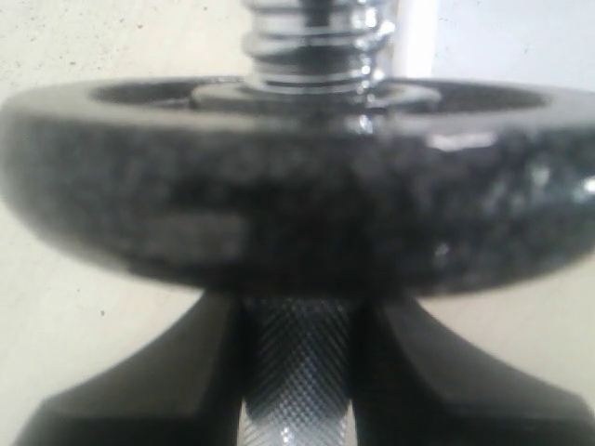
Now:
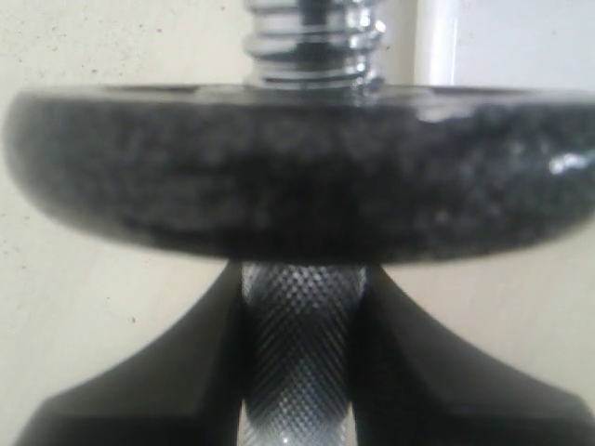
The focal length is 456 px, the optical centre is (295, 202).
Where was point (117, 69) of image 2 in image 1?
[96, 62]
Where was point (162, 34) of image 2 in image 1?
[143, 30]
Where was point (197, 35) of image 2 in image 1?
[178, 33]
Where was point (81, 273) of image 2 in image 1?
[52, 265]
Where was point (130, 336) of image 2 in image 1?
[100, 329]
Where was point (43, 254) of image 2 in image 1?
[14, 244]
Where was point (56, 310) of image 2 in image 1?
[26, 301]
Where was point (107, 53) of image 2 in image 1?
[86, 46]
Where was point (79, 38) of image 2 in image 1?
[58, 29]
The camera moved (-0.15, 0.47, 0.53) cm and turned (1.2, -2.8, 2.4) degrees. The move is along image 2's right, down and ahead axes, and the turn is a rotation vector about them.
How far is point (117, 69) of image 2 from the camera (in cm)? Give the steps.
Match in image 1: (96, 62)
Lens distortion: small
Without the rotation = (96, 62) rotated by (-1.2, 2.8, -2.4) degrees = (118, 83)
Disparity in y = 83 − 69 = 14 px
Pixels from centre = 83 − 202 = -119 px
Depth = (focal length × move down − pixels from centre × move ahead) / disparity = (456 × 0.47 − (-119) × 0.53) / 14 = (214.32 − (-63.07)) / 14 = 277.39 / 14 = 19.8 cm
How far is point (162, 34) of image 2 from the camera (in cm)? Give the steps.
Match in image 1: (143, 30)
Lens distortion: small
Without the rotation = (143, 30) rotated by (-1.2, 2.8, -2.4) degrees = (162, 49)
Disparity in y = 49 − 34 = 15 px
Pixels from centre = 49 − 202 = -153 px
Depth = (focal length × move down − pixels from centre × move ahead) / disparity = (456 × 0.47 − (-153) × 0.53) / 15 = (214.32 − (-81.09)) / 15 = 295.41 / 15 = 19.7 cm
